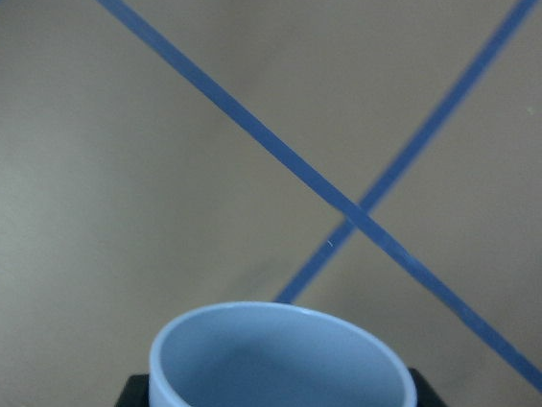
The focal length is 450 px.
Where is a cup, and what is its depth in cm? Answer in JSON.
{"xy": [252, 377], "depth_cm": 16.7}
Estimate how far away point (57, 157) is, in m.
0.262
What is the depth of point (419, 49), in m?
0.268
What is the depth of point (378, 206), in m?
0.270
